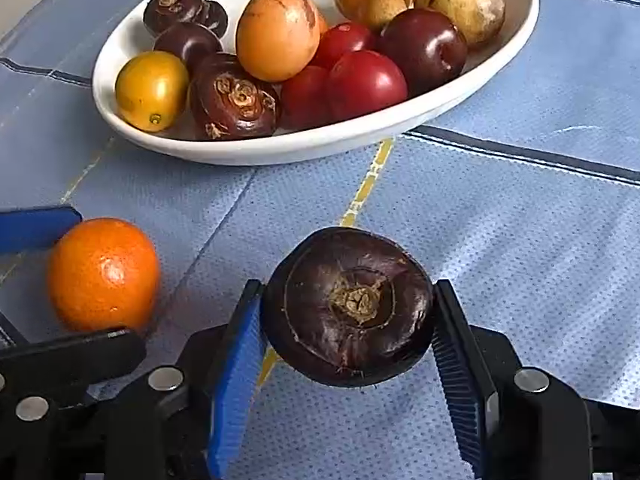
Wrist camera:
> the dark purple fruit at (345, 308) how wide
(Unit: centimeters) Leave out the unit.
4.1
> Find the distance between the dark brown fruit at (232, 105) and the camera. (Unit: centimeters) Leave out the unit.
18.7
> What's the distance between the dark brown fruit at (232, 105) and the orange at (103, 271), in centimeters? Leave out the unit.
8.6
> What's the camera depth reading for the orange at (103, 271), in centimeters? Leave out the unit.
13.8
